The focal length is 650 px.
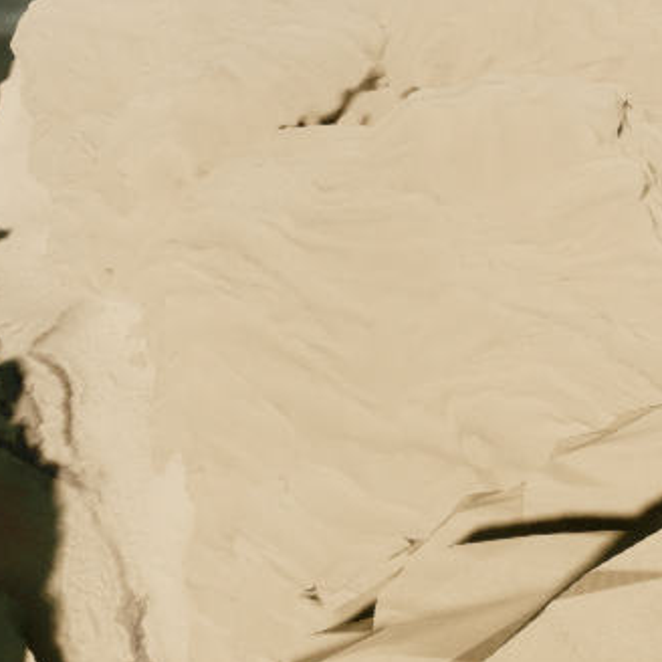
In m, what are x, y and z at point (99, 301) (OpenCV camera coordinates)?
(-12.01, -1.80, 34.54)

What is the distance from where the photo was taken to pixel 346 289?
20434 millimetres

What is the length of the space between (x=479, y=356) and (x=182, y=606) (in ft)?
45.2

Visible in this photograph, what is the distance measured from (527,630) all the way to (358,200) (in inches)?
703

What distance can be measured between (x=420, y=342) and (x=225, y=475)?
853cm

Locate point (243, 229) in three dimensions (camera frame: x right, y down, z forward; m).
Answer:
(-2.98, -3.61, 22.02)

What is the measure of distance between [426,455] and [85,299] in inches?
920

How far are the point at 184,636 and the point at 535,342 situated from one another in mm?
15473

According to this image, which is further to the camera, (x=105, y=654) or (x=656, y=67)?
(x=105, y=654)

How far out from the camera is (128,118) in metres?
30.7

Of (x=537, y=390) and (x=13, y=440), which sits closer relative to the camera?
(x=537, y=390)

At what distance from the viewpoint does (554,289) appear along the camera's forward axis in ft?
52.9

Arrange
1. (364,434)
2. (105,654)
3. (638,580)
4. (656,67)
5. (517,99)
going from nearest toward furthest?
(638,580), (517,99), (364,434), (656,67), (105,654)

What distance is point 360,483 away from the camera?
771 inches

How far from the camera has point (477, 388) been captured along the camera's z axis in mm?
16548

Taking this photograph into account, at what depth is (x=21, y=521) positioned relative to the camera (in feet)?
87.4

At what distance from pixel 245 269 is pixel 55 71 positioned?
25292mm

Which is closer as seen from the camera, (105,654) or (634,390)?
(634,390)

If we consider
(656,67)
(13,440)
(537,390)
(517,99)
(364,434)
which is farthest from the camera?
(13,440)

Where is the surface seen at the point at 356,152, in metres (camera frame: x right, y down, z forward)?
(0.93, -6.54, 22.60)

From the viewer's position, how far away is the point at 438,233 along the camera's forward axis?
19135 mm

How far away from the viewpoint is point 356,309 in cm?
2015

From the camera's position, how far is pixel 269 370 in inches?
843
